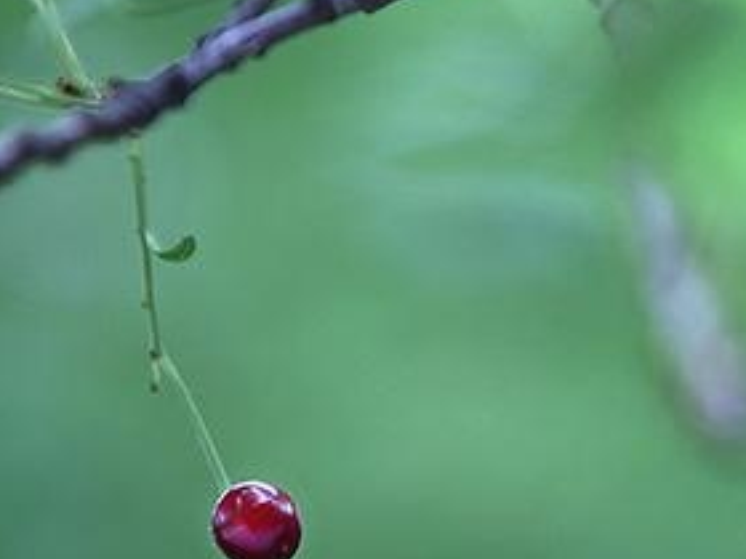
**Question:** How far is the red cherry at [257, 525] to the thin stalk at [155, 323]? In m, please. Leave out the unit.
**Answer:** 0.026

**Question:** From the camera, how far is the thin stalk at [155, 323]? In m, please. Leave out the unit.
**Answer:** 0.410

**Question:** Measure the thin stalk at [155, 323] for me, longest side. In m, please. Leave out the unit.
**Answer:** 0.042

